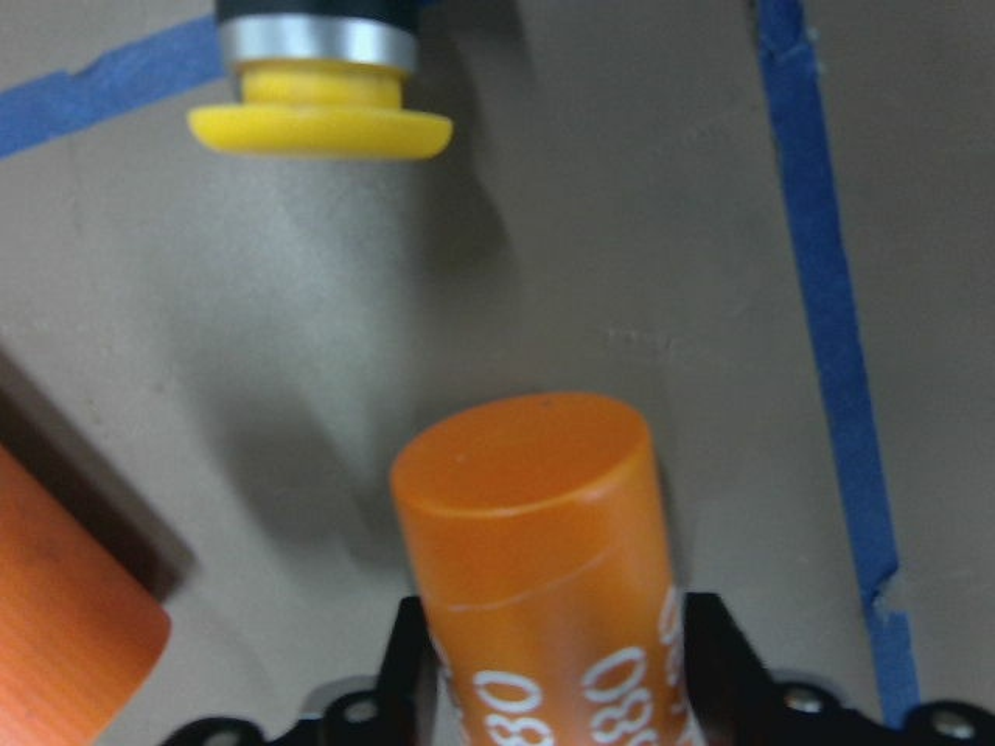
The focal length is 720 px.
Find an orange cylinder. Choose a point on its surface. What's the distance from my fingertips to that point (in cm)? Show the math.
Where the fingertips would meet: pixel (557, 634), depth: about 16.0 cm
Orange cylinder: pixel (526, 498), depth: about 10.8 cm
Ahead = object depth - fingertip depth = 10.8 - 16.0 = -5.2 cm
Right of the fingertips: about -0.9 cm
Down from the fingertips: about -3.9 cm
Total distance = sqrt(ahead^2 + right^2 + down^2) = sqrt((-5.2)^2 + (-0.9)^2 + (-3.9)^2) = 6.6 cm
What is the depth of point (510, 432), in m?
0.128
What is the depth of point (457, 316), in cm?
14.2
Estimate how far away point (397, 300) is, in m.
0.140
